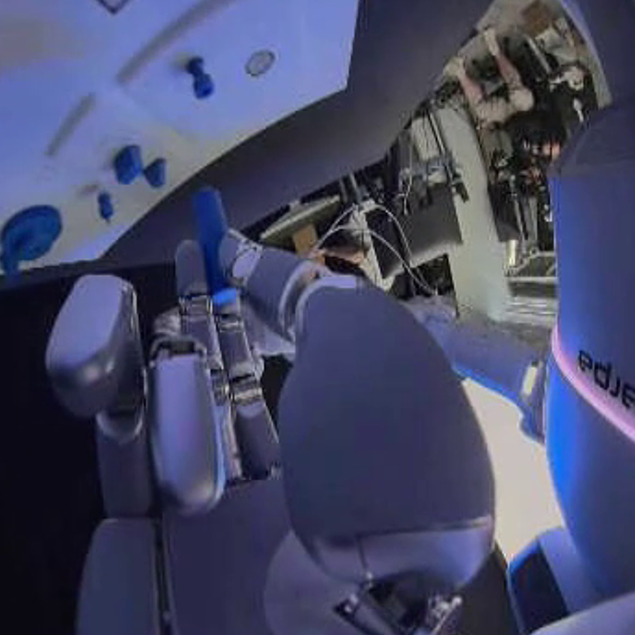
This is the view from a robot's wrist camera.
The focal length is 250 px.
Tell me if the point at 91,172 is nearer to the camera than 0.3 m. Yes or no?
Yes
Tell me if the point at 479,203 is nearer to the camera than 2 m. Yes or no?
No
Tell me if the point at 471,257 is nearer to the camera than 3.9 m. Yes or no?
Yes
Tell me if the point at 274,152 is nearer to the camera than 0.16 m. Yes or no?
No
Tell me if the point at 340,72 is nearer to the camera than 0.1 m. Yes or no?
No
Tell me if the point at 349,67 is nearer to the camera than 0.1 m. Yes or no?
No
